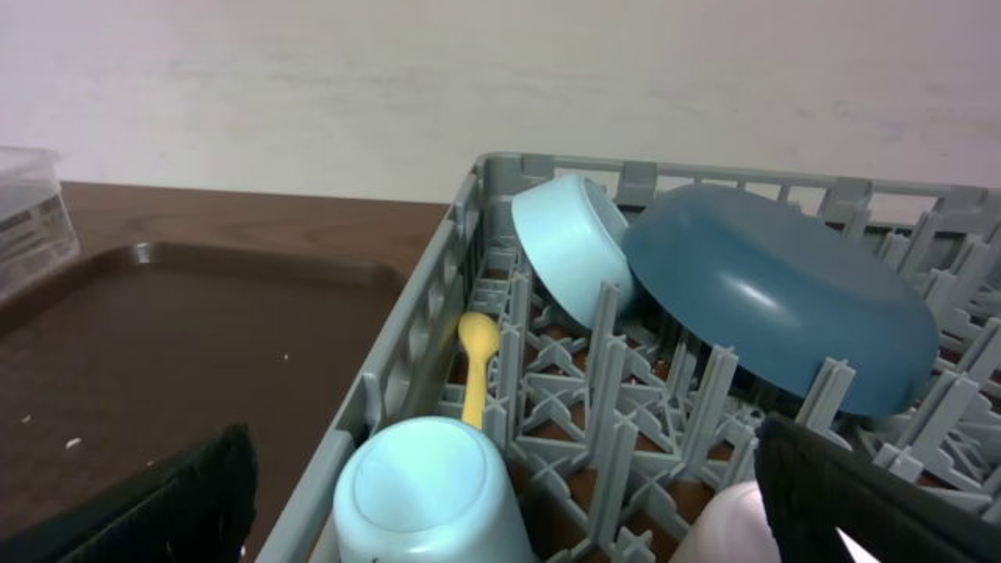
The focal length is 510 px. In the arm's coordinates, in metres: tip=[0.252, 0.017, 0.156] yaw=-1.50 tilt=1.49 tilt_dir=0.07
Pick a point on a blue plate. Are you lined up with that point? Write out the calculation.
Blue plate: at (779, 291)
Going straight down, the gripper lands: below the image
Gap right in the image ≈ 0.147 m
Gap up in the image ≈ 0.164 m
Image right, in the arm's axes = (cos(yaw), sin(yaw)) = (cos(-1.50), sin(-1.50)) = (0.071, -0.997)
Image up, in the arm's axes = (-sin(yaw), cos(yaw)) = (0.997, 0.071)
Move = gap right × image right + gap up × image up = 0.147 × (0.071, -0.997) + 0.164 × (0.997, 0.071) = (0.174, -0.135) m
New position = tip + move = (0.252, 0.017) + (0.174, -0.135) = (0.426, -0.118) m
Length of the move = √(0.174² + (-0.135)²) = 0.220 m
Lined up (within 0.02 m)? 0.220 ≥ 0.02, so no
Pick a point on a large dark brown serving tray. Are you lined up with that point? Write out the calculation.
Large dark brown serving tray: at (175, 341)
Going straight down, the gripper lands: below the image
Gap right in the image ≈ -0.243 m
Gap up in the image ≈ 0.240 m
Image right, in the arm's axes = (cos(yaw), sin(yaw)) = (cos(-1.50), sin(-1.50)) = (0.071, -0.997)
Image up, in the arm's axes = (-sin(yaw), cos(yaw)) = (0.997, 0.071)
Move = gap right × image right + gap up × image up = -0.243 × (0.071, -0.997) + 0.240 × (0.997, 0.071) = (0.222, 0.259) m
New position = tip + move = (0.252, 0.017) + (0.222, 0.259) = (0.474, 0.276) m
Length of the move = √(0.222² + 0.259²) = 0.341 m
Lined up (within 0.02 m)? 0.341 ≥ 0.02, so no
